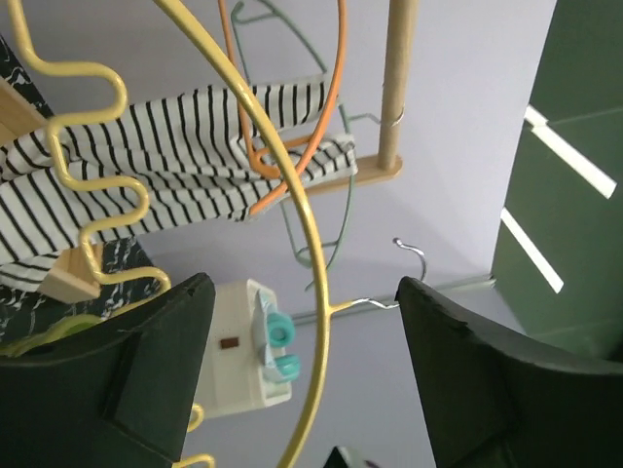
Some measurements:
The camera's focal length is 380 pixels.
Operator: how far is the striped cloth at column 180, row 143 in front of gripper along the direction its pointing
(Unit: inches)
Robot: About 12.1 inches.
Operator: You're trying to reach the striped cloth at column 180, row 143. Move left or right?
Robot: The answer is left.
